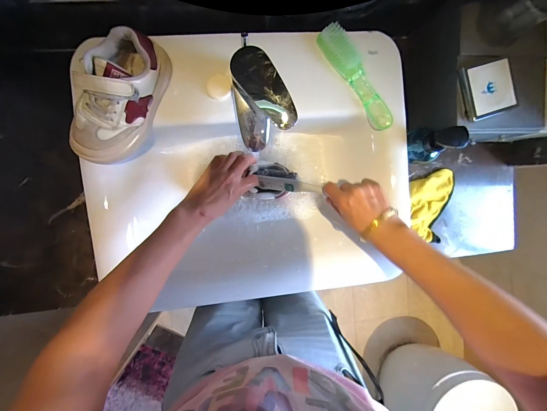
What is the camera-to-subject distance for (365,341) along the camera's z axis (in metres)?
1.305

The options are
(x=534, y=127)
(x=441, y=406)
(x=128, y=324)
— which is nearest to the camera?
(x=128, y=324)

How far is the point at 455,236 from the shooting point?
0.587m

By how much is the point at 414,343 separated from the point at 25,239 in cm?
152.4

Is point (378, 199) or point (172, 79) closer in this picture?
point (378, 199)

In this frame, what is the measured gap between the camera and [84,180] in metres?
0.400

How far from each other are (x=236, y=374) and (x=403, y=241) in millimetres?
247

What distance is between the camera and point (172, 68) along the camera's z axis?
394 mm

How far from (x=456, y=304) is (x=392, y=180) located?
247 mm

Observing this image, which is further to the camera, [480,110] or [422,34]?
[422,34]

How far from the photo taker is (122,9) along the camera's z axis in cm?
39.4

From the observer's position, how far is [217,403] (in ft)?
0.679

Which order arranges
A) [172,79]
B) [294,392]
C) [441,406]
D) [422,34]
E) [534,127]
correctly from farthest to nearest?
[441,406] → [422,34] → [534,127] → [172,79] → [294,392]

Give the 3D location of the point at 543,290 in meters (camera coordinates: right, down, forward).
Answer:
(0.977, 0.307, 0.916)

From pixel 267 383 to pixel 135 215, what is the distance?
0.374m

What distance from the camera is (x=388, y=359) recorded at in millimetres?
1291

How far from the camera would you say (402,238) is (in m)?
0.321

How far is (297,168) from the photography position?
534 millimetres

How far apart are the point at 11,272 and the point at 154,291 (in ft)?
1.341

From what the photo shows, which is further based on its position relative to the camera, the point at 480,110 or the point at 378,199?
the point at 480,110

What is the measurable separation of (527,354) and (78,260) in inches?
26.74

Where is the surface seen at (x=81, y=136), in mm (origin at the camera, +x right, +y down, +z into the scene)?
(-266, -95, 351)

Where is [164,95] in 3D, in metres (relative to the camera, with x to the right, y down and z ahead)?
(-0.173, -0.174, 0.403)
